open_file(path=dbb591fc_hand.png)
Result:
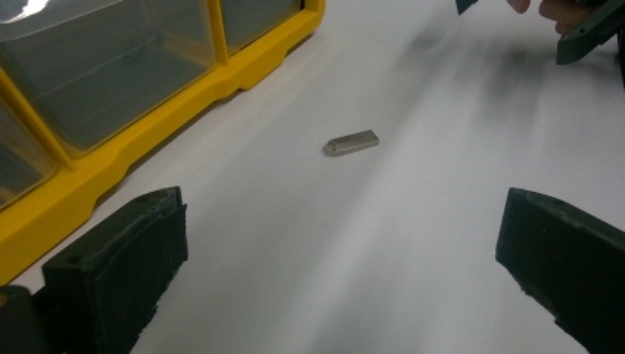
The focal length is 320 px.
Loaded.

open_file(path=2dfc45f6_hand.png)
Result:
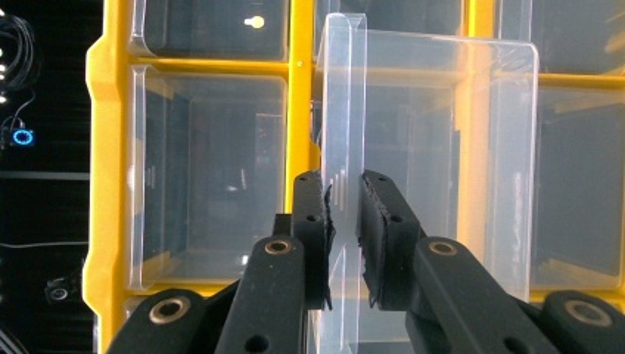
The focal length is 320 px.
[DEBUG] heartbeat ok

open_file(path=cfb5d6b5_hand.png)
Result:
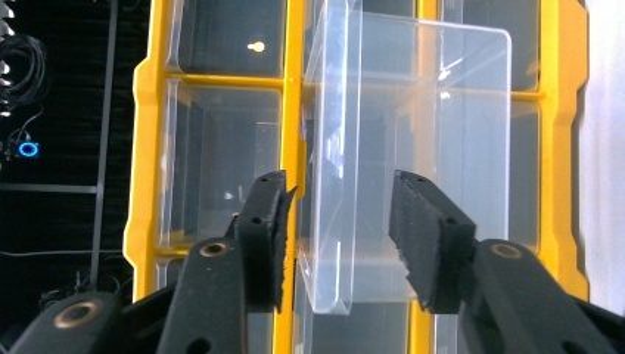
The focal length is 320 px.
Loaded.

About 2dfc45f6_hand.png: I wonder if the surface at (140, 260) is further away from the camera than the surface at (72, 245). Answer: no
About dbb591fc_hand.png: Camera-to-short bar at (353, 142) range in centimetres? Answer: 22.5 cm.
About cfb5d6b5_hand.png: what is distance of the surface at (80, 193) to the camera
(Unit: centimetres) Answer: It's 186.6 cm away.
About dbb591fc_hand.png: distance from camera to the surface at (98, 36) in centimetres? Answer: It's about 14.8 cm away.
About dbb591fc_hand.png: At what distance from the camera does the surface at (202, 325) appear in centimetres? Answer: Maybe 14.8 cm.
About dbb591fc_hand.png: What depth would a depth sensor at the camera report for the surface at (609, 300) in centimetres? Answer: Estimated at 6.2 cm.
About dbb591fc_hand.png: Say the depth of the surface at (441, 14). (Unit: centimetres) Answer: 37.5 cm or so.
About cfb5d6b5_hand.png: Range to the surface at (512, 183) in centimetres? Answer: Looks like 23.3 cm.
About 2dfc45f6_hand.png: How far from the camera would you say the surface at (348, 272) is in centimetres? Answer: Looks like 9.4 cm.
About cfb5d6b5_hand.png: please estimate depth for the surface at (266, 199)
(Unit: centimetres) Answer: Somewhere near 8.9 cm.
